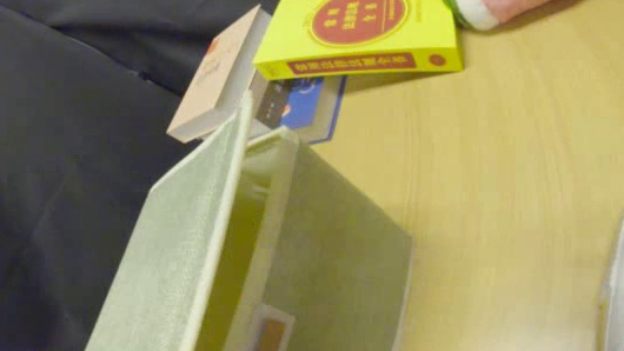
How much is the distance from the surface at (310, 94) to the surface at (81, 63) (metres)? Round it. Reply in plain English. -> Straight-line distance, the surface at (310, 94) to the surface at (81, 63): 0.68 m.
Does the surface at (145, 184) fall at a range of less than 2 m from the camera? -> yes
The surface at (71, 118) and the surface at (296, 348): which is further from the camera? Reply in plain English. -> Checking the surface at (71, 118) against the surface at (296, 348), the farther from the camera turns out to be the surface at (71, 118).
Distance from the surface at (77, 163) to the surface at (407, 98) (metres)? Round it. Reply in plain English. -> The direct distance between the surface at (407, 98) and the surface at (77, 163) works out to 0.80 m.
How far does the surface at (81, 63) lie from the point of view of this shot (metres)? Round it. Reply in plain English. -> Along the camera's viewing axis, the surface at (81, 63) is 0.82 m out.
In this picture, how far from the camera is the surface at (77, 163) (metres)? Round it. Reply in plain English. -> The camera depth at the surface at (77, 163) is 0.82 m.
